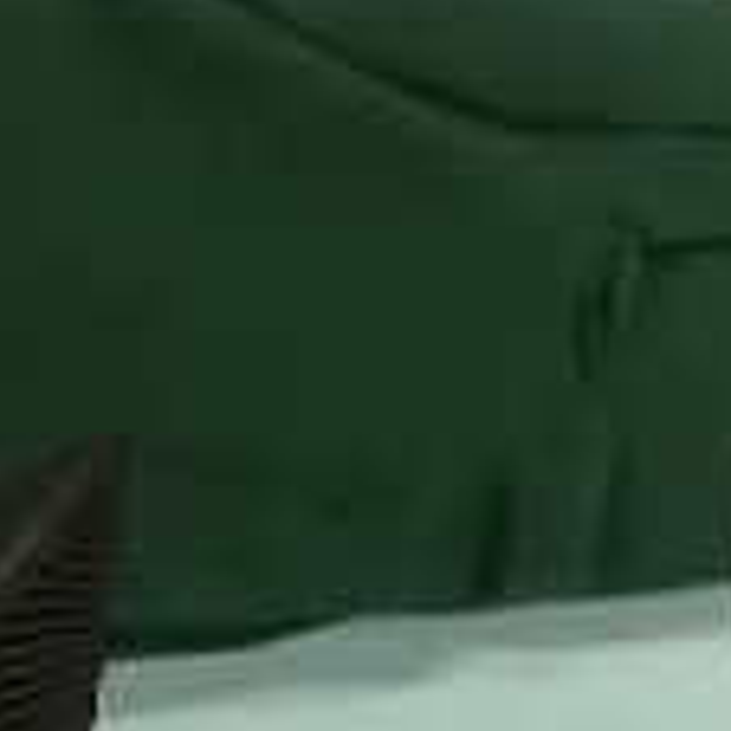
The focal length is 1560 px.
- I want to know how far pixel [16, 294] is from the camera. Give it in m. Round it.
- 0.32 m.
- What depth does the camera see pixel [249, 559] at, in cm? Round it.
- 34 cm.
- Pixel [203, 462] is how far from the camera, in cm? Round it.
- 34 cm.
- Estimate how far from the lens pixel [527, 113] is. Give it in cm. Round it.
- 38 cm.
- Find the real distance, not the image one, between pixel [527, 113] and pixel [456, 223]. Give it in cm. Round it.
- 4 cm.
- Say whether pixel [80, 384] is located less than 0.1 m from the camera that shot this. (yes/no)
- No.
